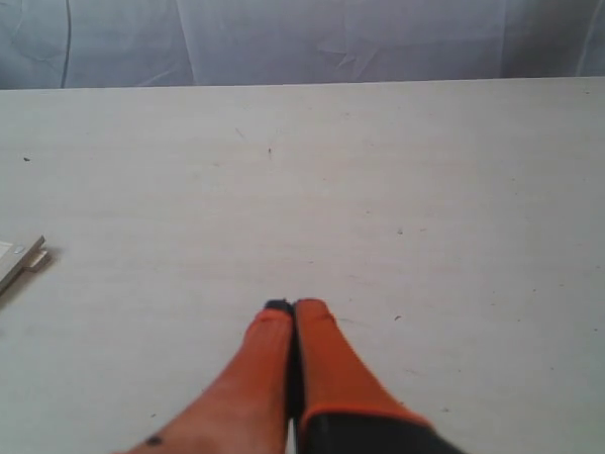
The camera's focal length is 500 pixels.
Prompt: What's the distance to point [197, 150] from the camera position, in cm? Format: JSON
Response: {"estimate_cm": 53.4}

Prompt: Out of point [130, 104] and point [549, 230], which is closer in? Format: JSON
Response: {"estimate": "point [549, 230]"}

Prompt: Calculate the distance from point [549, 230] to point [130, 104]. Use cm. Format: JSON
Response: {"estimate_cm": 50.7}

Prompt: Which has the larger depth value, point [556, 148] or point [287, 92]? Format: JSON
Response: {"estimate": "point [287, 92]"}

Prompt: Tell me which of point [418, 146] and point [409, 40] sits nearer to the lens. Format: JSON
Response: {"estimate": "point [418, 146]"}

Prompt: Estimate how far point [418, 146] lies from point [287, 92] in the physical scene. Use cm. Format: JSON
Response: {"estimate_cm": 21.1}

